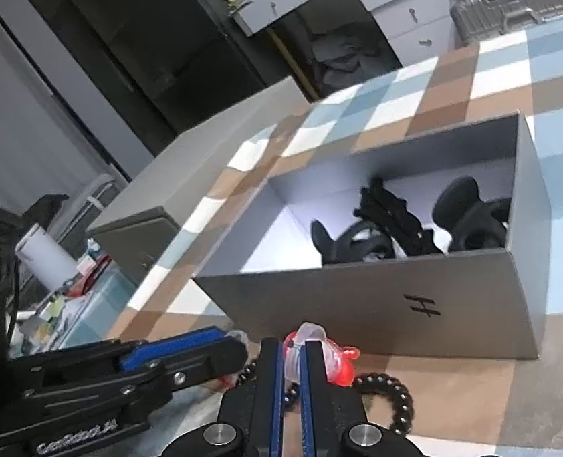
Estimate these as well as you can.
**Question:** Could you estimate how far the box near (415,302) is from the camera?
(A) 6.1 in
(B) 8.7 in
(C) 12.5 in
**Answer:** (A)

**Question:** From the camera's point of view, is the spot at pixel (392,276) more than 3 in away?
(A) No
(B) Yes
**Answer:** (B)

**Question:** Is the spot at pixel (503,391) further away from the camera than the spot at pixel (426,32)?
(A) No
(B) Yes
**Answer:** (A)

